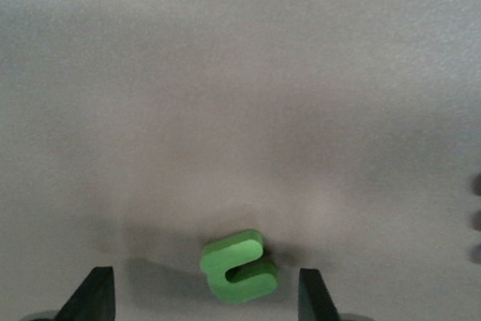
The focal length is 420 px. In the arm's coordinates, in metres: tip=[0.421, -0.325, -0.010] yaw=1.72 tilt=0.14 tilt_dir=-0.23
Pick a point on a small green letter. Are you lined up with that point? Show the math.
Small green letter: at (239, 265)
Where the gripper would land: (205, 300)
Gap right in the picture: about 0.014 m
Gap up in the picture: about 0.017 m
Picture right, in the arm's axes = (cos(yaw), sin(yaw)) = (cos(1.72), sin(1.72)) = (-0.149, 0.989)
Picture up, in the arm's axes = (-sin(yaw), cos(yaw)) = (-0.989, -0.149)
Move = gap right * picture right + gap up * picture up = 0.014 * (-0.149, 0.989) + 0.017 * (-0.989, -0.149) = (-0.019, 0.011) m
Goal = tip + move = (0.421, -0.325) + (-0.019, 0.011) = (0.402, -0.314) m
Distance to move = sqrt((-0.019)^2 + 0.011^2) = 0.022 m
Lined up (within 0.02 m)? 0.022 >= 0.02, so no
